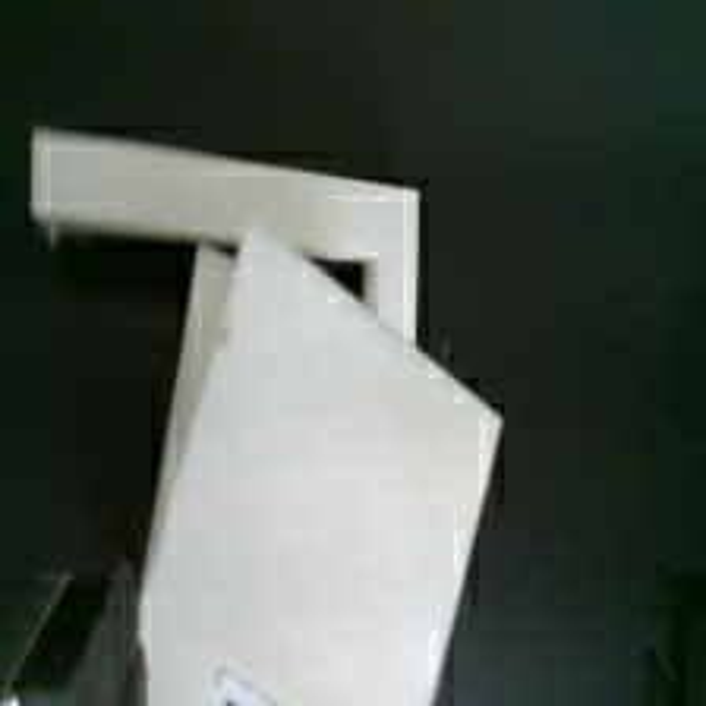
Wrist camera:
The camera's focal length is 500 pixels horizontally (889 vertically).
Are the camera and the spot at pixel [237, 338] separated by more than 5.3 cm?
yes

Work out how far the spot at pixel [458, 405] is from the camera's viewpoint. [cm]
Relative to the camera, the spot at pixel [458, 405] sits at a depth of 11 cm.

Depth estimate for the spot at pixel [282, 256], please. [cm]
Looking through the camera, the spot at pixel [282, 256] is about 10 cm away.

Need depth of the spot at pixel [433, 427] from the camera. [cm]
The spot at pixel [433, 427] sits 10 cm from the camera.

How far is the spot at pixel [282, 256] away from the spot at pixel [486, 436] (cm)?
The spot at pixel [282, 256] and the spot at pixel [486, 436] are 5 cm apart.

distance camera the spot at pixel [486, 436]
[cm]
From the lens, the spot at pixel [486, 436] is about 11 cm away.

